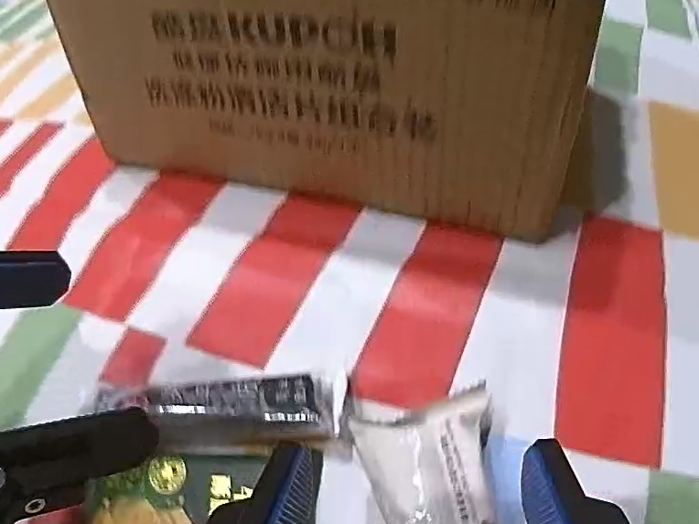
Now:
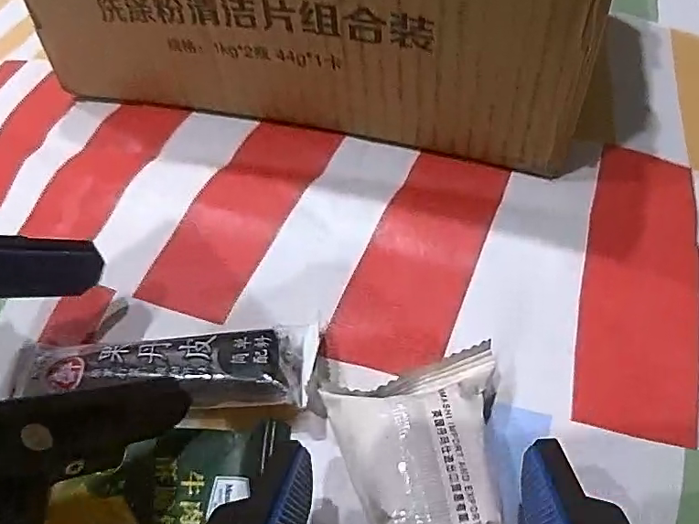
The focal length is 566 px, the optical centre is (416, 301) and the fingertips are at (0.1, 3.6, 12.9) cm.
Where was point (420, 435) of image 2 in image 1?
[429, 456]
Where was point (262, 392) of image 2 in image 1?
[301, 425]
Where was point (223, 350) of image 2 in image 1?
[268, 390]
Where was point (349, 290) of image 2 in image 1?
[370, 341]
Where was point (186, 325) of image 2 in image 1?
[233, 369]
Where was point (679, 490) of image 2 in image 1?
[645, 505]
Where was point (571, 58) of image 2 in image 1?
[551, 149]
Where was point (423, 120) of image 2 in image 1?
[429, 197]
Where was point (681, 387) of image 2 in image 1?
[647, 419]
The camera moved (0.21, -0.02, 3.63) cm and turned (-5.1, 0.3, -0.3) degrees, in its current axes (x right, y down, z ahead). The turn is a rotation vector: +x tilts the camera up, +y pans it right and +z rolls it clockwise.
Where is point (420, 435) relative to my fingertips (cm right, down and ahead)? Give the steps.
In image 1: (429, 456)
Lens distortion: small
Corrected for the turn = (429, 456) rotated by (5.1, -0.3, 0.3) degrees = (425, 403)
Parallax in y = 403 − 435 = -32 px
Pixels from centre = 403 − 301 = 102 px
Depth = (focal length × move down − pixels from centre × move ahead) ÷ parallax = (566 × (-0.02) − 102 × 3.63) ÷ (-32) = (-11.32 − 370.26) ÷ (-32) = -381.58 ÷ (-32) = 11.9 cm
Right of the camera = (x − centre x) × depth ÷ focal length = (420 − 416) × 11.9 ÷ 566 = 0.1 cm
Down from the camera = (y − centre y) × depth ÷ focal length = (435 − 301) × 11.9 ÷ 566 = 2.8 cm
From the fingertips = (right, down, depth) − fingertips = (0.1, 2.8, 11.9) − (0.1, 3.6, 12.9) = (0.0, -0.8, -1.0) cm
If I closed now, would that point be between the fingertips? maybe
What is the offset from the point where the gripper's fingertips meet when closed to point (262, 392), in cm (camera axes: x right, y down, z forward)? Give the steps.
In image 1: (301, 425)
Lens distortion: small
Corrected for the turn = (301, 425) rotated by (5.1, -0.3, 0.3) degrees = (299, 373)
Parallax in x = 299 − 262 = 37 px
Pixels from centre = 299 − 416 = -117 px
Depth = (focal length × move right − pixels from centre × move ahead) ÷ parallax = (566 × 0.21 − (-117) × 3.63) ÷ 37 = (118.86 − (-424.71)) ÷ 37 = 543.57 ÷ 37 = 14.7 cm
Right of the camera = (x − centre x) × depth ÷ focal length = (262 − 416) × 14.7 ÷ 566 = -4.0 cm
Down from the camera = (y − centre y) × depth ÷ focal length = (392 − 301) × 14.7 ÷ 566 = 2.4 cm
From the fingertips = (right, down, depth) − fingertips = (-4.0, 2.4, 14.7) − (0.1, 3.6, 12.9) = (-4.1, -1.2, 1.8) cm
If I closed now, would that point be between the fingertips? no
